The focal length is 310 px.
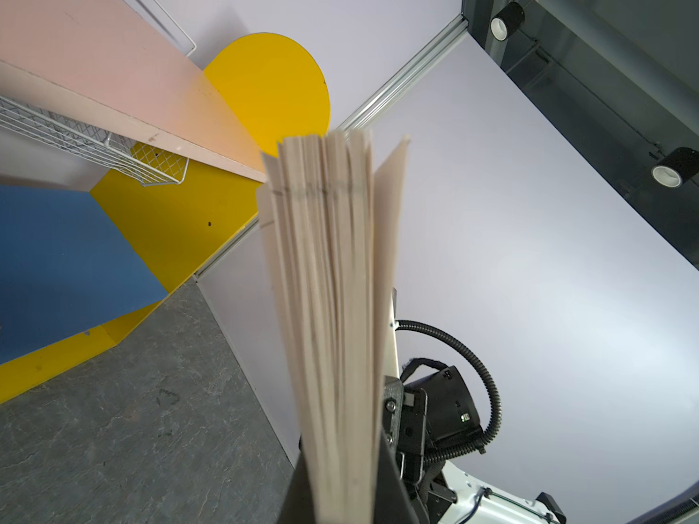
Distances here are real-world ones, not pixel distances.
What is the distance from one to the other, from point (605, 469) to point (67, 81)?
1007mm

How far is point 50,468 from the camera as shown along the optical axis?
1.203 feet

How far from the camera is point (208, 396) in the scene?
64.0 centimetres

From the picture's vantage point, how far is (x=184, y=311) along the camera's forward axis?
737 millimetres

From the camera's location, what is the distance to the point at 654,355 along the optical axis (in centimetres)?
69.3

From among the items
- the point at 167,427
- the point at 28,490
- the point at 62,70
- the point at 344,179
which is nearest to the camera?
the point at 344,179

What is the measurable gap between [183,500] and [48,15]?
572mm

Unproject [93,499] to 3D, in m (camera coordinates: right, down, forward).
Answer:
(-0.323, 0.279, 0.384)

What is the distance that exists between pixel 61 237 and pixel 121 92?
34.8 centimetres

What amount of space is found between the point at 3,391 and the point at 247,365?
18.93 inches

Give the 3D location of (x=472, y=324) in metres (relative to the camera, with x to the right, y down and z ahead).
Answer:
(0.295, 0.141, 0.775)

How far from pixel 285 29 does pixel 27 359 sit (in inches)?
23.57

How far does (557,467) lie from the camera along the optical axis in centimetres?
72.1

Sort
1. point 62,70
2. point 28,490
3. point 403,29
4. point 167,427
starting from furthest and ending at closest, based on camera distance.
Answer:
point 403,29 > point 167,427 > point 28,490 > point 62,70

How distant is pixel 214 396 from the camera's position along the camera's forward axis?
2.157 ft

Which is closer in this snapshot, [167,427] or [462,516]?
[462,516]

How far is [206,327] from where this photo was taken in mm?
773

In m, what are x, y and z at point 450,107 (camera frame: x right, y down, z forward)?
(0.254, -0.368, 0.814)

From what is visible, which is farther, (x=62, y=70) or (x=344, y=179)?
(x=62, y=70)

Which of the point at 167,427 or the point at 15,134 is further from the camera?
the point at 167,427

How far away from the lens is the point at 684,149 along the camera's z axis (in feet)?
6.017

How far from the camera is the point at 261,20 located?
0.491 meters

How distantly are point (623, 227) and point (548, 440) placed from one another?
18.69 inches
